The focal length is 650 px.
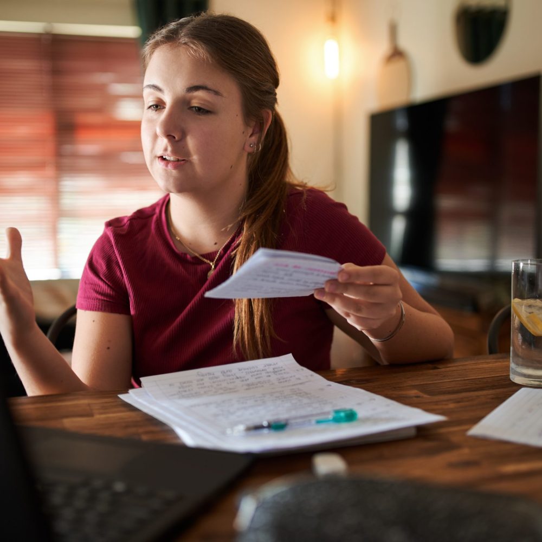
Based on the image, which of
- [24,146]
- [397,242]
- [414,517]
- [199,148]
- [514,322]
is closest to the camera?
[414,517]

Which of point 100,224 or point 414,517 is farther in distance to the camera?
point 100,224

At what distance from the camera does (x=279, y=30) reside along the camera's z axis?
4.55 meters

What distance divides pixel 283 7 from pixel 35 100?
71.8 inches

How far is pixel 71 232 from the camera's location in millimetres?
4477

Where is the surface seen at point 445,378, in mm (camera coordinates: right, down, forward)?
(259, 159, 963)

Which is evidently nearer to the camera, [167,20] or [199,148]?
[199,148]

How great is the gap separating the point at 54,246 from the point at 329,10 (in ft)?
8.39

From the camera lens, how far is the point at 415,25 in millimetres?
3602

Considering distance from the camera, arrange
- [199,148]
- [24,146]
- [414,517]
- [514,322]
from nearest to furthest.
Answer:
[414,517]
[514,322]
[199,148]
[24,146]

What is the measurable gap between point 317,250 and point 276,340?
21 cm

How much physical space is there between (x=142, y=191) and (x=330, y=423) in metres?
4.06

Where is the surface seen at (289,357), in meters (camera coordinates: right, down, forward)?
(0.03, 0.13, 0.98)

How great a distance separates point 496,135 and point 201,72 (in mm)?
1949

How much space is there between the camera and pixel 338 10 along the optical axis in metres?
4.58

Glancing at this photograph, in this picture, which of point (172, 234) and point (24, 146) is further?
point (24, 146)

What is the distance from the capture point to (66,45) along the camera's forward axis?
4.38 meters

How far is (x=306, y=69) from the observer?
4.64m

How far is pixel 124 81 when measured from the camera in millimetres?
4500

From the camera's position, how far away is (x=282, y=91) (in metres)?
4.65

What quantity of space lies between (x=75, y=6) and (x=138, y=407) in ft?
13.6

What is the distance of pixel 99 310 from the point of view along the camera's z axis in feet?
4.13

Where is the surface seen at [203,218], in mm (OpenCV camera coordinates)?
(-139, -109, 1332)
